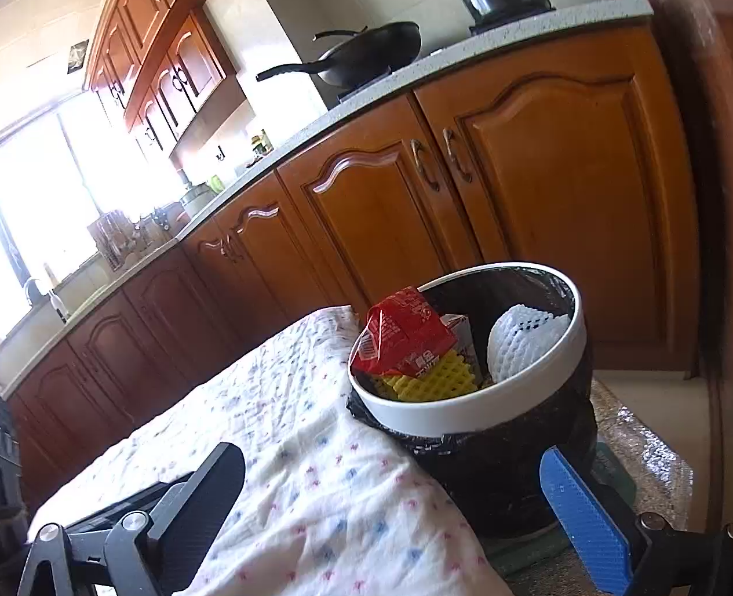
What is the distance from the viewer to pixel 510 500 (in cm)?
22.2

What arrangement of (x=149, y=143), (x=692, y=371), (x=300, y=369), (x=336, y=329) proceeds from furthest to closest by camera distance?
(x=149, y=143), (x=692, y=371), (x=336, y=329), (x=300, y=369)

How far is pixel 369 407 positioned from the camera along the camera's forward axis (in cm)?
25.7

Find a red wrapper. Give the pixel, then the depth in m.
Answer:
(406, 329), 0.267 m

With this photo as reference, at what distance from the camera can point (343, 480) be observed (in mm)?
229

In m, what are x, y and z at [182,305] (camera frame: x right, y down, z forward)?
(-0.870, 0.015, 1.533)

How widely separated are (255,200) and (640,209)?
0.996m

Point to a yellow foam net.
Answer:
(434, 382)

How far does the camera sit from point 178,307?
152.2 centimetres

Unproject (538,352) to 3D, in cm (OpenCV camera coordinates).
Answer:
(11.5, 3.5, 21.9)

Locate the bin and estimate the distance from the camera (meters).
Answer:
(475, 407), 0.199 meters

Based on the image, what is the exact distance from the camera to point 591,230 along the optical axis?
55.3 cm

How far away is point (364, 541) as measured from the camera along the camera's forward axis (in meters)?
0.176

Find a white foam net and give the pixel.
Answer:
(521,338)

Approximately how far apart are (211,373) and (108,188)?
142.6 cm

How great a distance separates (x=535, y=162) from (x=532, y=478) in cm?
53.0

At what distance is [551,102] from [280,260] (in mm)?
914

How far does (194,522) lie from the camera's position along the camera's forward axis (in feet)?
0.232

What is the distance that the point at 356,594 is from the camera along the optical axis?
0.479ft

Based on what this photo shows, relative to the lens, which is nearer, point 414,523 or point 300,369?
point 414,523

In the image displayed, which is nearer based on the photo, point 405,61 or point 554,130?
point 554,130
